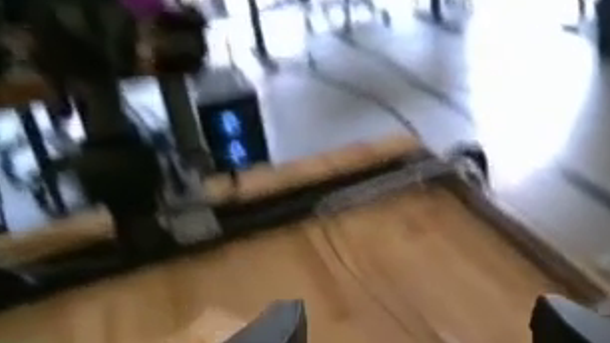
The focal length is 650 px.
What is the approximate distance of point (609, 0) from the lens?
3505mm

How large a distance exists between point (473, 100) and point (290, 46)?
1.681 m

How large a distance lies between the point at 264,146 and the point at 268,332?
2.639 meters

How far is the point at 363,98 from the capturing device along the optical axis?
3.661 m

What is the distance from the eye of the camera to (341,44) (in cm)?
472.7

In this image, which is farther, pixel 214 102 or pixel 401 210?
pixel 214 102

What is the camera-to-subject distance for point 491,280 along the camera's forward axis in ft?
2.034

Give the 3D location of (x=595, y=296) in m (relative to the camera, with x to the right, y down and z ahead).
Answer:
(0.266, 0.113, 0.563)

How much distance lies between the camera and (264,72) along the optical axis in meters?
4.387

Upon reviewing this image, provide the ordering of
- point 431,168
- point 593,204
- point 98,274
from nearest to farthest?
point 98,274
point 431,168
point 593,204

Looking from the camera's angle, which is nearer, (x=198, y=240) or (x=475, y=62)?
(x=198, y=240)

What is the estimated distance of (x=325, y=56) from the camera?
4.514m

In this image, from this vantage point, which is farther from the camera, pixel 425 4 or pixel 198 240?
pixel 425 4

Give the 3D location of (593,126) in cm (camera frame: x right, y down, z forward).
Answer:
(135.4, -21.5, 294.9)

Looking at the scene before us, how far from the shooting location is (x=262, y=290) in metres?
0.668

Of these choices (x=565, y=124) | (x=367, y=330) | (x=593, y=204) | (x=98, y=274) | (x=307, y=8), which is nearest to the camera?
(x=367, y=330)

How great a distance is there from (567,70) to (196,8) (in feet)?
11.546

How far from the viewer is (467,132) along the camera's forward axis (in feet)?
10.262

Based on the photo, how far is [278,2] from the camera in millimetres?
4584

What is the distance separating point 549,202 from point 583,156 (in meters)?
0.416

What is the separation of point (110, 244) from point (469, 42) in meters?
3.947

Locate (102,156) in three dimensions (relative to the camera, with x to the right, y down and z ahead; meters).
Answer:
(-0.203, -0.014, 0.685)

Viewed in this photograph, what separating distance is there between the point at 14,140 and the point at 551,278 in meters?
2.626
